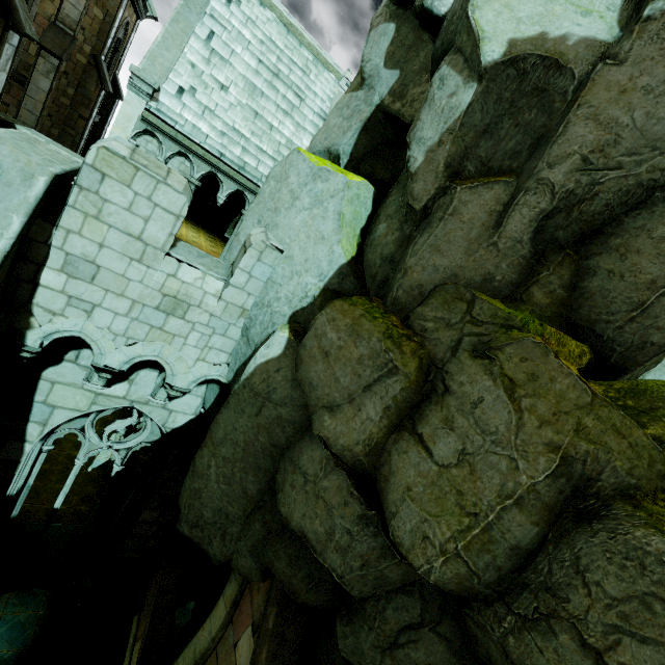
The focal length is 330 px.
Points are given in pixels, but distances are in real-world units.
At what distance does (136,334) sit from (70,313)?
3.18 feet

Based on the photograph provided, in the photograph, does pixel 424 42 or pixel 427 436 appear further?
pixel 424 42

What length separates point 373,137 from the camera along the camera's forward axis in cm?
786

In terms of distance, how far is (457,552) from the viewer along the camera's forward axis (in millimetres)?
3084

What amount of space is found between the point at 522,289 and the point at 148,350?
6.22 meters

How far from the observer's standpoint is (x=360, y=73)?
858cm

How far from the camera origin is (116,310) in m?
5.50

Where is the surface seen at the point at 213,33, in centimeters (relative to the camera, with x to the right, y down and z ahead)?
(-405, -1017, 1132)

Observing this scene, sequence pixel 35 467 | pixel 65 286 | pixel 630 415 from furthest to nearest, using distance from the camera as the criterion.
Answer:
pixel 35 467 > pixel 65 286 > pixel 630 415

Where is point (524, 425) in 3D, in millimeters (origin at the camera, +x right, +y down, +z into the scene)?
(1929, 936, 3346)

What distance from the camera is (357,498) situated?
4188 millimetres

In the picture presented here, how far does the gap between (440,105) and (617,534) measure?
579cm

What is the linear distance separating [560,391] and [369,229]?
4199mm

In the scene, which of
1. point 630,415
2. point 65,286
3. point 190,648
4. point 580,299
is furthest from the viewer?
point 190,648

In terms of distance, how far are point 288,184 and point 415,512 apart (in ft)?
18.1

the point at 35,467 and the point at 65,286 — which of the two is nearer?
the point at 65,286

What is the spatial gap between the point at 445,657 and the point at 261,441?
3666 millimetres

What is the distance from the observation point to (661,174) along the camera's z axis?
13.7ft

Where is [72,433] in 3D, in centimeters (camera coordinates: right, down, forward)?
(-1504, 586, 1922)

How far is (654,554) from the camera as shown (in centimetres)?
262

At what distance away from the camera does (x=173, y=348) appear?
20.1 feet

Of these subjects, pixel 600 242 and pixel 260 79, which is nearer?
pixel 600 242

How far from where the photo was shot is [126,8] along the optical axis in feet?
53.0
